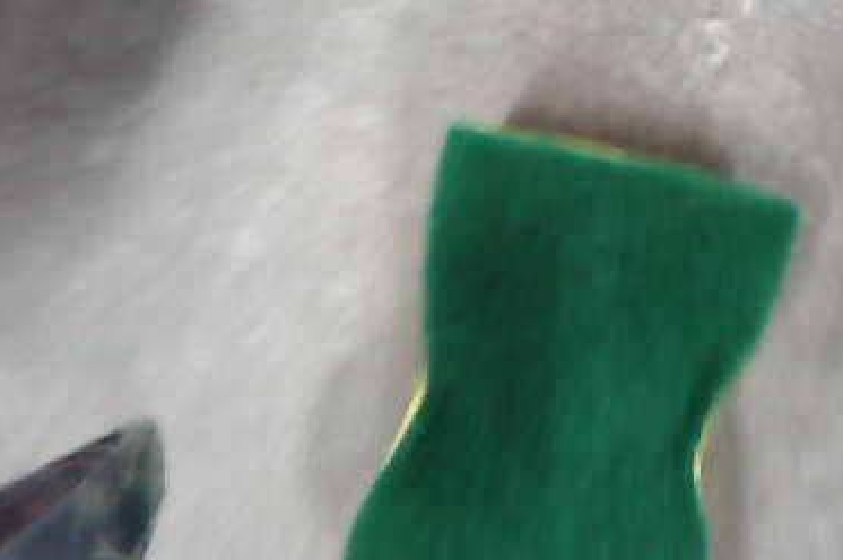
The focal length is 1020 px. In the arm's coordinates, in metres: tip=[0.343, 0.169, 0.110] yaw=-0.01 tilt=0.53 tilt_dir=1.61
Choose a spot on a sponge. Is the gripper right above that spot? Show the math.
Sponge: pixel (570, 434)
Going straight down, the gripper lands at: (531, 468)
Error right in the image: about 0.007 m
Error up in the image: about 0.006 m
Image right, in the arm's axes = (cos(yaw), sin(yaw)) = (cos(-0.01), sin(-0.01)) = (1.000, -0.010)
Image up, in the arm's axes = (-sin(yaw), cos(yaw)) = (0.010, 1.000)
Move = error right * image right + error up * image up = 0.007 * (1.000, -0.010) + 0.006 * (0.010, 1.000) = (0.007, 0.006) m
Target = tip + move = (0.343, 0.169) + (0.007, 0.006) = (0.350, 0.175) m
Distance to move = sqrt(0.007^2 + 0.006^2) = 0.009 m
Lined up (within 0.02 m)? 0.009 < 0.02, so yes
